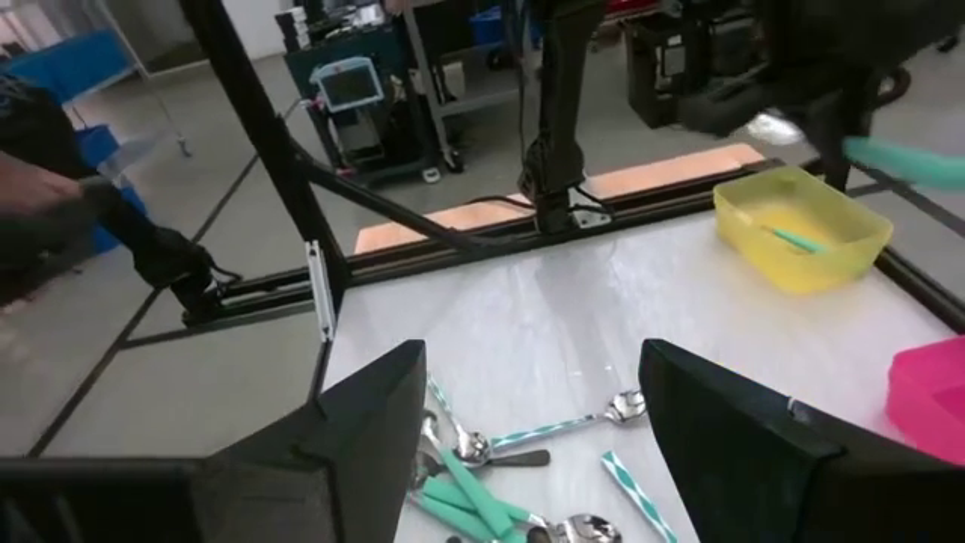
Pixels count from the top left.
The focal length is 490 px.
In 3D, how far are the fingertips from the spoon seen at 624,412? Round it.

Looks like 17 in.

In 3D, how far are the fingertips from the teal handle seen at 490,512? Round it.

Looks like 15 in.

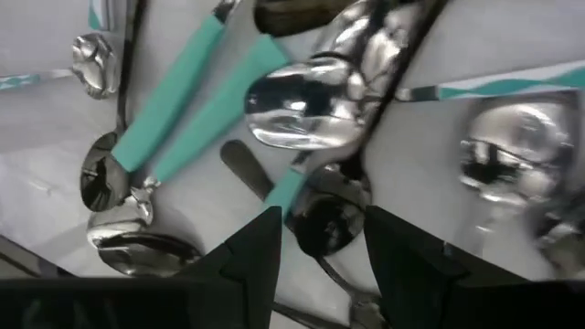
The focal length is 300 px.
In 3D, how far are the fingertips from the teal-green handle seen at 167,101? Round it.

Looks like 4 in.

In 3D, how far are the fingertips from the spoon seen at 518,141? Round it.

Looks like 3 in.

